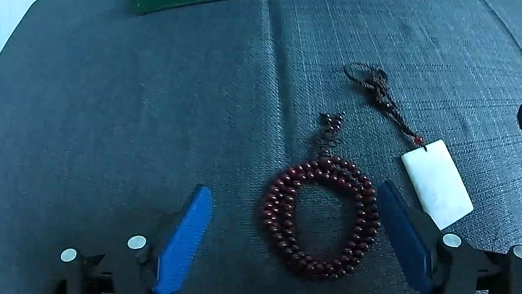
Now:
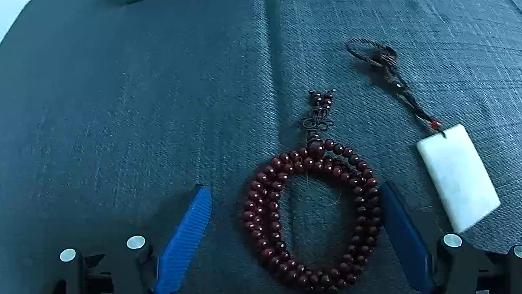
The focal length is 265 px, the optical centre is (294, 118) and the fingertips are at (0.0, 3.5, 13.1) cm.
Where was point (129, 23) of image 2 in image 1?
[143, 34]
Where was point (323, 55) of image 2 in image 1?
[323, 76]
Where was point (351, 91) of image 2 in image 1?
[347, 109]
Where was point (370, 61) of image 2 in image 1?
[364, 83]
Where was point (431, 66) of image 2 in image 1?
[418, 87]
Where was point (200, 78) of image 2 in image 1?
[213, 93]
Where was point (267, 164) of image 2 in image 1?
[280, 172]
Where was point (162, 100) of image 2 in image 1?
[176, 111]
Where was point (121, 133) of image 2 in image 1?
[130, 140]
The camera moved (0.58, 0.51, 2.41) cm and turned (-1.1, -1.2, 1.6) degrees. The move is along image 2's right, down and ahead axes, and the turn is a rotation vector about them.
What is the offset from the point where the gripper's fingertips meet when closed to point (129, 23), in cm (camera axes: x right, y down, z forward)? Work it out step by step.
Same point in image 1: (143, 34)
Lens distortion: too large to triangulate
Estimated depth ≈ 19.2 cm
Right of the camera ≈ -14.8 cm
Down from the camera ≈ -8.5 cm
From the fingertips = (right, down, depth) - fingertips = (-14.8, -8.5, 19.2) - (0.0, 3.5, 13.1) = (-14.8, -12.0, 6.1) cm
Would the fingertips close on that exact spot? no
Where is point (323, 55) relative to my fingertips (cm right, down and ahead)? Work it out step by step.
Same point in image 1: (323, 76)
Lens distortion: small
Corrected for the turn = (323, 76) rotated by (1.1, 1.2, -1.6) degrees = (327, 70)
Disparity in y = 70 - 55 = 15 px
Pixels from centre = 70 - 118 = -48 px
Depth = (focal length * move down - pixels from centre * move ahead) / disparity = (265 * 0.51 - (-48) * 2.41) / 15 = (135.15 - (-115.68)) / 15 = 250.83 / 15 = 16.7 cm
Right of the camera = (x - centre x) * depth / focal length = (323 - 294) * 16.7 / 265 = 1.8 cm
Down from the camera = (y - centre y) * depth / focal length = (55 - 118) * 16.7 / 265 = -4.0 cm
From the fingertips = (right, down, depth) - fingertips = (1.8, -4.0, 16.7) - (0.0, 3.5, 13.1) = (1.8, -7.5, 3.6) cm
Would the fingertips close on that exact spot? no
